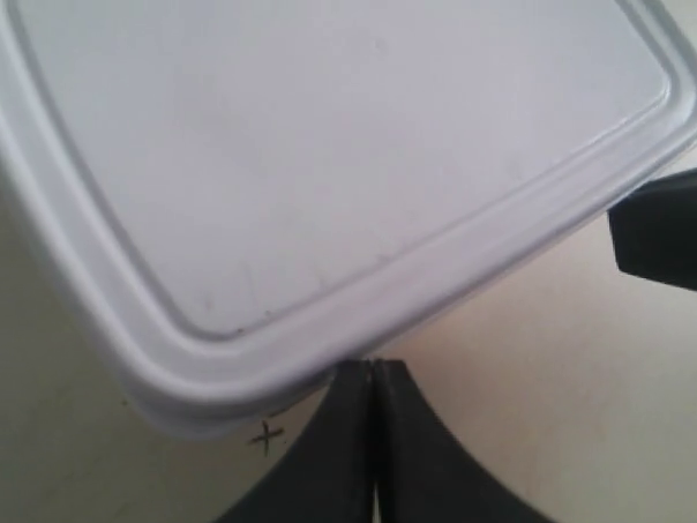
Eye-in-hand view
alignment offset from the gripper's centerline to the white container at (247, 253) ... left: 3.0 centimetres, up: 2.5 centimetres
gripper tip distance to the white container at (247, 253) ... 4.5 centimetres
